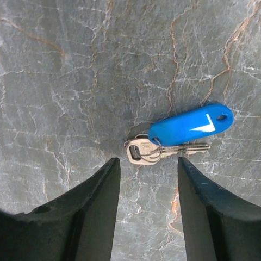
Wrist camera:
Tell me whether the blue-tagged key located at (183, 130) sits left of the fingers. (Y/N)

N

